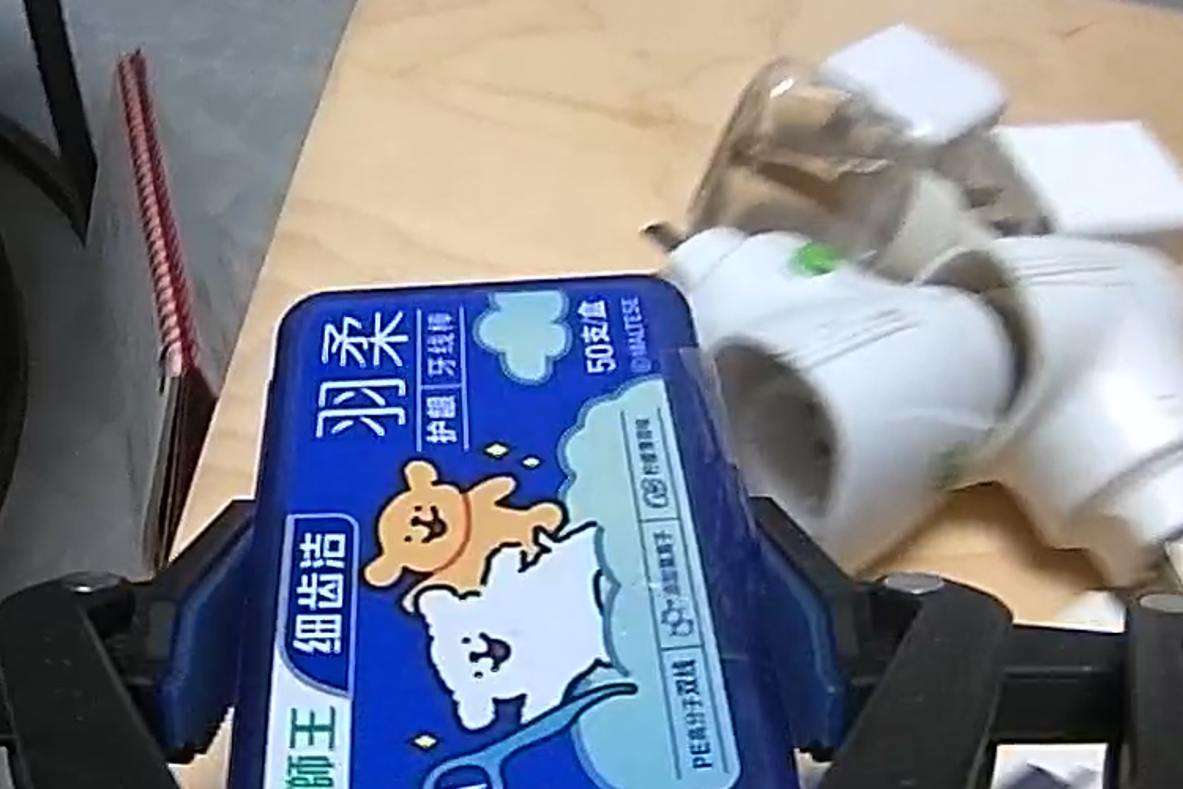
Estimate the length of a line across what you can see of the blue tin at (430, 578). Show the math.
Physical span: about 5.8 cm
Opposite edges: (248, 578), (759, 578)
Span in the image = 759 - 248 = 511 px
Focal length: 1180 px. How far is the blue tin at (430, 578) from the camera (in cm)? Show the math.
Distance from the camera = focal length * physical span / span in the image = 1180 * 5.8 / 511 = 13.4 cm
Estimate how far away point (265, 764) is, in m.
0.112
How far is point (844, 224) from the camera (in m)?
0.249
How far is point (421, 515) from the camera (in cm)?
13.4
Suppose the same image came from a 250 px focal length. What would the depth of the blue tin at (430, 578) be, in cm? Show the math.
Distance from the camera = focal length * physical span / span in the image = 250 * 5.8 / 511 = 2.8 cm
